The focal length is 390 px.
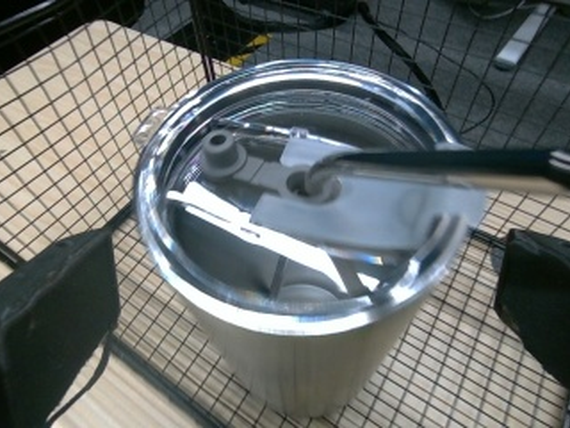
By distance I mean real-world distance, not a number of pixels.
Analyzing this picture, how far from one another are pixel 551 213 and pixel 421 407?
7.11 inches

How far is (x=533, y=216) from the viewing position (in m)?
0.293

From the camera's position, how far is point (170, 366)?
23.8 cm

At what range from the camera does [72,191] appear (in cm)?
29.3

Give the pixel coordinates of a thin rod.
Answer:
[444, 163]

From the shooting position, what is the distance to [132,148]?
350 mm

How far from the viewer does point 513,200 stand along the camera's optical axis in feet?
0.999

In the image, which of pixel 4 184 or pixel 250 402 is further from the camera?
pixel 4 184

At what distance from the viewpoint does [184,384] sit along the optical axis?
0.232 meters

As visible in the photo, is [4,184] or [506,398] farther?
[4,184]

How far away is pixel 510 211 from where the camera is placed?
0.977ft

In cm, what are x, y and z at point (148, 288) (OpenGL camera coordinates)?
(-9.6, -5.2, -26.8)

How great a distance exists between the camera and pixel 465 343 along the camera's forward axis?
24.4cm

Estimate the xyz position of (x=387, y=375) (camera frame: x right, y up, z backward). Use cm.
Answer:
(6.1, -9.6, -23.2)

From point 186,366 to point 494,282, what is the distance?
210 millimetres

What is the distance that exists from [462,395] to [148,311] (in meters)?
0.201

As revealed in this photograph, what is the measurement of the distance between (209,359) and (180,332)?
0.027 meters

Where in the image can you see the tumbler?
(294, 339)
